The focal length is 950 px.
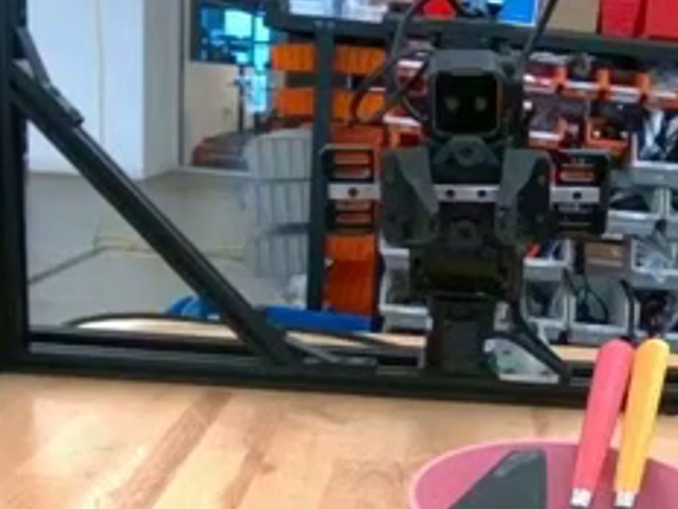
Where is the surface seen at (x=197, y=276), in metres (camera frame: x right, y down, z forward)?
(-0.105, 0.018, 0.769)

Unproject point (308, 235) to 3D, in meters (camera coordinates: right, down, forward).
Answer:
(-0.072, -0.050, 2.746)

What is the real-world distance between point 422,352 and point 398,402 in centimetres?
7.9

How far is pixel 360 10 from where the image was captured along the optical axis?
9.242 ft

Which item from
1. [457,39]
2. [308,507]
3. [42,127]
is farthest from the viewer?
[42,127]

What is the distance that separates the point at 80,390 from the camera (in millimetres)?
765

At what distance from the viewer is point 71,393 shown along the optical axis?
75.7 cm

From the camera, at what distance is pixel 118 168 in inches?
30.37

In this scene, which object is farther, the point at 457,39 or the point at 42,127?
the point at 42,127

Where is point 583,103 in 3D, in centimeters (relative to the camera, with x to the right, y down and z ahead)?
(60.0, -37.1, 228.0)

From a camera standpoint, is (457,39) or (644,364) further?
(457,39)

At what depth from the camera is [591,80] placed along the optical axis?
227.5 centimetres

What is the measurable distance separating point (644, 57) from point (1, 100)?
5.853 feet

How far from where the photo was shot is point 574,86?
7.445 ft

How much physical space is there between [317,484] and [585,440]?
0.200m

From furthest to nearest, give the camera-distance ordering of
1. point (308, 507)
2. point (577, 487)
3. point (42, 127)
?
1. point (42, 127)
2. point (308, 507)
3. point (577, 487)

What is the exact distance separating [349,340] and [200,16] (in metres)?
4.853

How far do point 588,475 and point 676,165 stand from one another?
1.916 meters

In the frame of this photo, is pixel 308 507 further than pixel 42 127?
No

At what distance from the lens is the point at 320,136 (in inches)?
104.61

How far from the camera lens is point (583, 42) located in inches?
87.55

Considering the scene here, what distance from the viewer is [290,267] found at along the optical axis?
9.731ft

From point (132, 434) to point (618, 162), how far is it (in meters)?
1.814
